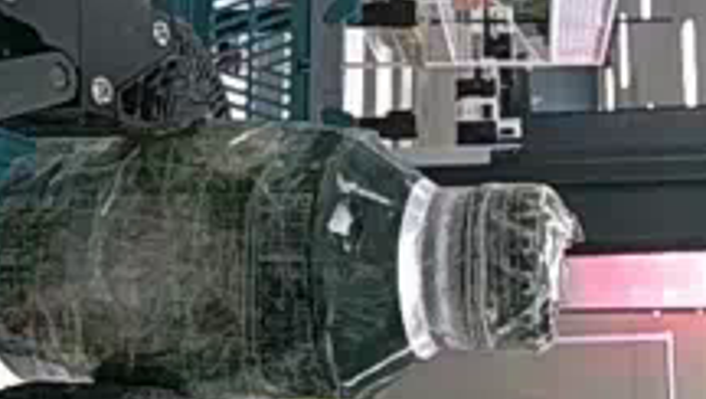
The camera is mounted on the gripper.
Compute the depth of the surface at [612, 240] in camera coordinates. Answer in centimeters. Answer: around 155.0 cm
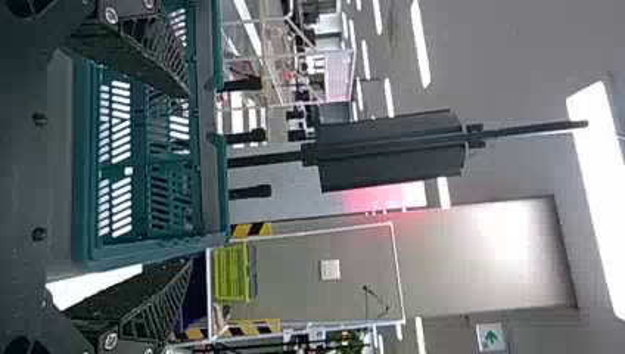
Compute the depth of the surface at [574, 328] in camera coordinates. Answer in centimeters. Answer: around 202.1 cm
